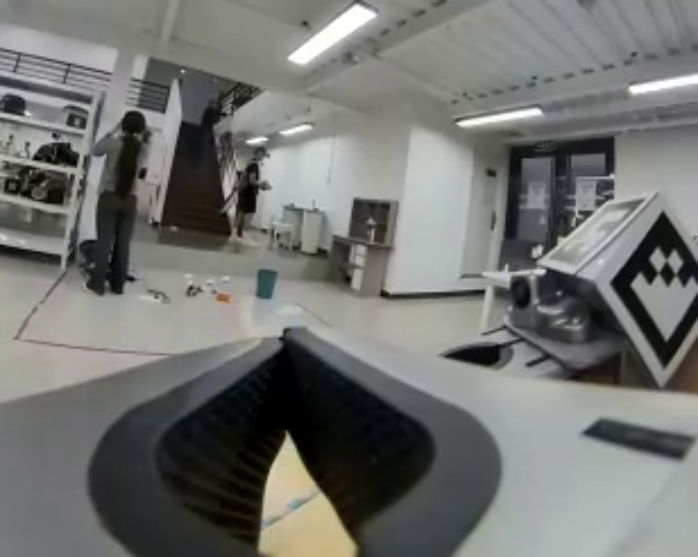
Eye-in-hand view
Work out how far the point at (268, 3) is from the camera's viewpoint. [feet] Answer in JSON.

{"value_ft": 7.0}

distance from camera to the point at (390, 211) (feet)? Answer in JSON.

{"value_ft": 13.7}

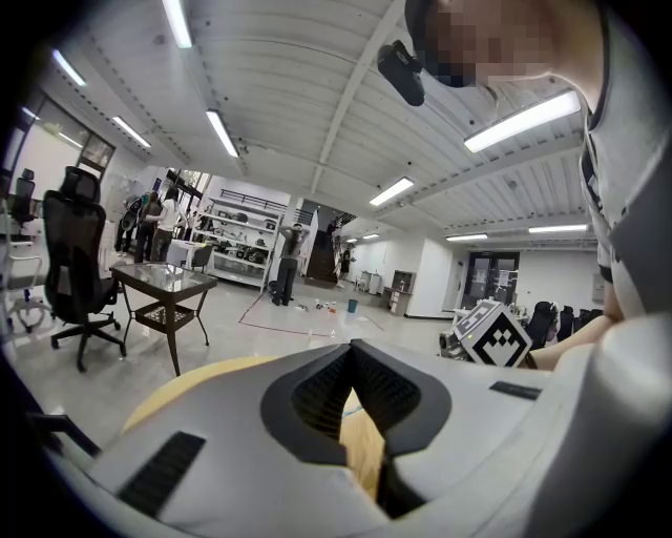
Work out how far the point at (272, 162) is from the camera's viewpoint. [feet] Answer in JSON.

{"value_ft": 9.0}

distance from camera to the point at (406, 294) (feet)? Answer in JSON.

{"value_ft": 12.7}

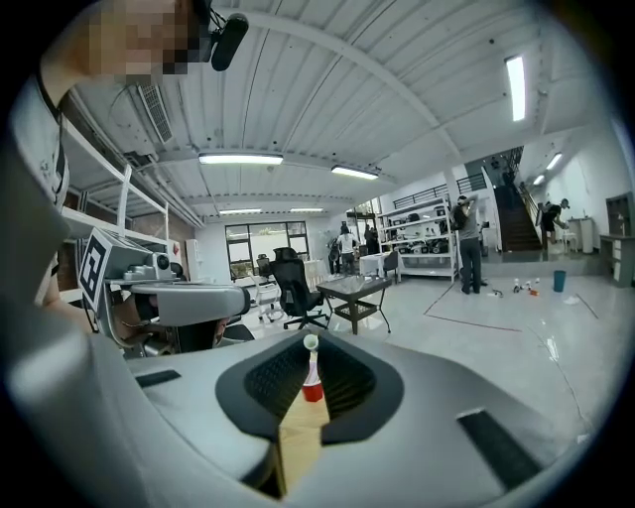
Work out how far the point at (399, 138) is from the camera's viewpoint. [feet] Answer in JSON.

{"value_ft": 6.6}

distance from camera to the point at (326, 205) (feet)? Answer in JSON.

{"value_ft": 15.1}

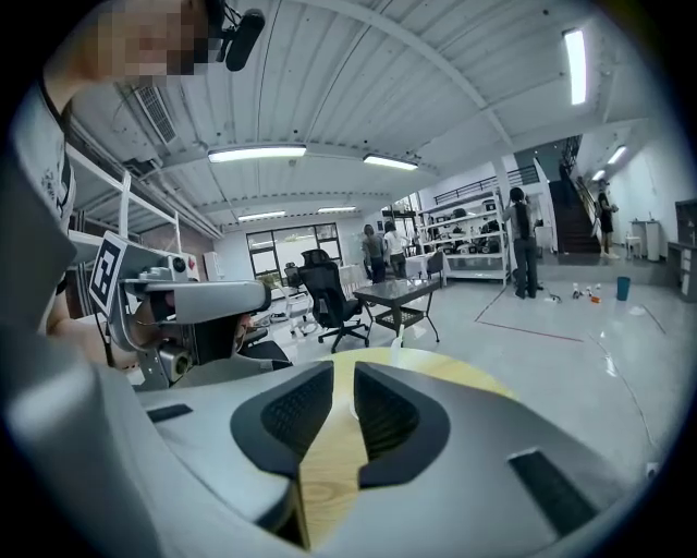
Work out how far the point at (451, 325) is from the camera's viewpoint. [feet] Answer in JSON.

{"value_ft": 5.3}

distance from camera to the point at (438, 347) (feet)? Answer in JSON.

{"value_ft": 4.3}

